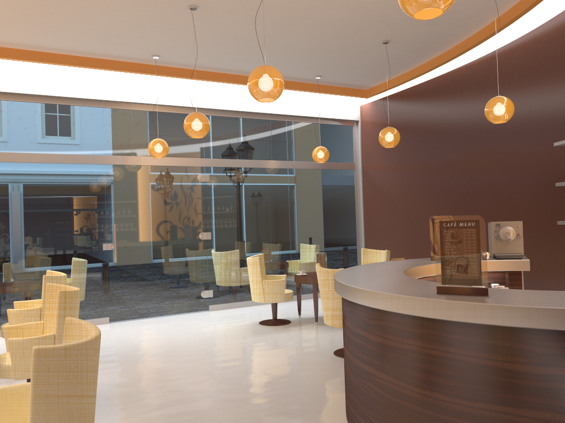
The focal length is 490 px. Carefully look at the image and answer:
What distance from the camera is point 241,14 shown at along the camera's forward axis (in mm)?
5844

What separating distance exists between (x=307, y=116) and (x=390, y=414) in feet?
23.8

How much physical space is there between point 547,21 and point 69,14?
5.76 metres

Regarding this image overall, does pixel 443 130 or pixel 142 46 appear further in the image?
pixel 443 130

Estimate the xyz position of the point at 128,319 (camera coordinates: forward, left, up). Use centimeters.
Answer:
(779, 245, -172)

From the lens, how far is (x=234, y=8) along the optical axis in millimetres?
5672

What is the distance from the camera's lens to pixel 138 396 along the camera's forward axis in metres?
4.34

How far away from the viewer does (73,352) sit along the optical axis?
2211 millimetres

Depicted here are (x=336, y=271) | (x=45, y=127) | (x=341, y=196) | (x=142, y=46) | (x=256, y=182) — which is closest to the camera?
(x=336, y=271)

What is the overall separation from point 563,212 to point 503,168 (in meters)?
1.24

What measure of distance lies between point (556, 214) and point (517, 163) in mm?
963

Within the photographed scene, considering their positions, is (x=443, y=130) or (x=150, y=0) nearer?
(x=150, y=0)

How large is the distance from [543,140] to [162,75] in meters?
5.47

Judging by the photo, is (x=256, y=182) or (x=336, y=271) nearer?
(x=336, y=271)

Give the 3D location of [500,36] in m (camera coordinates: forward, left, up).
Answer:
(6.51, -2.90, 2.34)

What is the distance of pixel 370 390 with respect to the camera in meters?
2.95

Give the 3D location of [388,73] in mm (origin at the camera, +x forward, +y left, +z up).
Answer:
(8449, -1834, 2387)

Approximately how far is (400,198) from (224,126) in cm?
343

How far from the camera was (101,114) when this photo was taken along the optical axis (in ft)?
25.2

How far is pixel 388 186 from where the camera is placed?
9.22 m

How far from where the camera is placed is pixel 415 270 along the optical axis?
159 inches

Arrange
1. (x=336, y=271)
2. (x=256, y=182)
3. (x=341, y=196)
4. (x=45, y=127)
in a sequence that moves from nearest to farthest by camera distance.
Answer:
(x=336, y=271)
(x=45, y=127)
(x=256, y=182)
(x=341, y=196)

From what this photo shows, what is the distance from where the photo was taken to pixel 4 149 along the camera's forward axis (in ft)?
23.2
